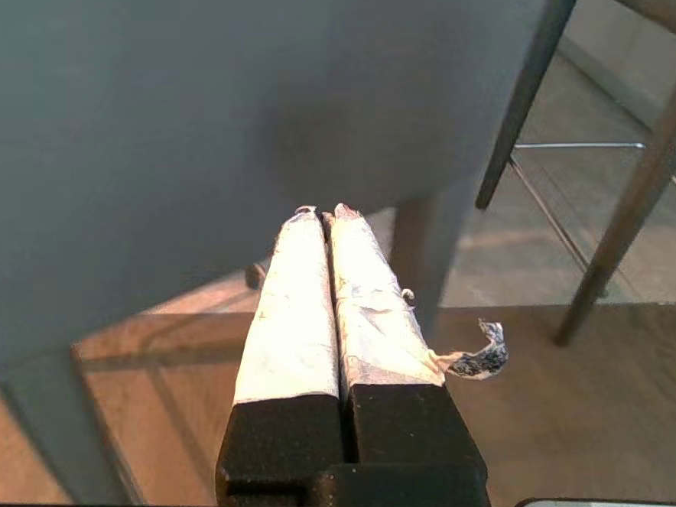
Checking the surface at 419,57 against the surface at 130,140, the one with less depth is the surface at 130,140.
Between the surface at 600,268 and the surface at 130,108, the more distant from the lens is the surface at 600,268.
Of the pair the surface at 482,156 and the surface at 466,282, the one farther out is the surface at 466,282.
The picture puts the surface at 593,57 at a depth of 178.1 cm.
A straight line from the surface at 482,156 to the surface at 130,140 would be 27.5 cm long.
The direct distance between the surface at 130,108 and the surface at 593,57 works out to 194.1 cm.
